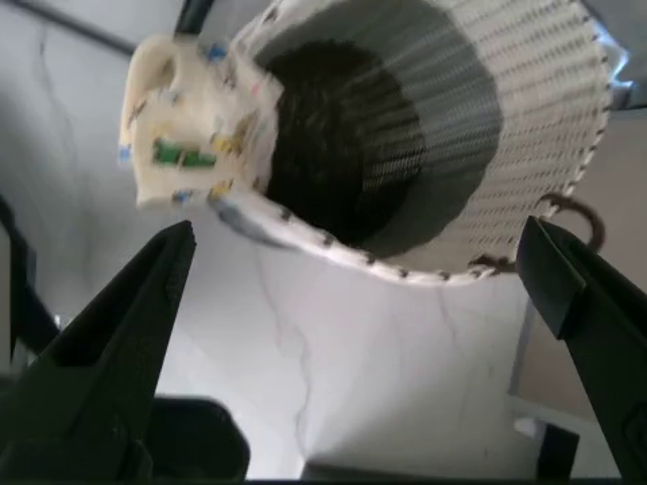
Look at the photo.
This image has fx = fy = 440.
(1) How far is the point at (436, 446) to the point at (487, 447)?
a) 0.097 m
b) 0.052 m
c) 0.344 m
d) 0.183 m
Solution: d) 0.183 m
(2) How far is the point at (376, 205) to the point at (289, 363)?
a) 0.342 m
b) 0.588 m
Solution: a) 0.342 m
(3) How far is the point at (37, 328) to the point at (464, 181)?
a) 0.206 m
b) 0.567 m
c) 0.941 m
d) 0.342 m
Solution: b) 0.567 m
(4) How far is the point at (376, 205) from me, looking through this camera?
a) 0.795 m
b) 0.434 m
Solution: a) 0.795 m
(5) In this picture, how far from the camera is the point at (37, 328)?
a) 1.310 m
b) 0.765 m
c) 0.447 m
Solution: c) 0.447 m
(6) How much further from the camera does the point at (289, 363) appear to be than the point at (61, 61)?
a) 0.202 m
b) 0.130 m
Solution: a) 0.202 m
(7) Do you think the point at (487, 447) or the point at (464, 181) is closer to the camera?
a) the point at (487, 447)
b) the point at (464, 181)
Solution: b) the point at (464, 181)
(8) depth from camera for the point at (436, 446)
a) 2.094 m
b) 1.033 m
Solution: b) 1.033 m
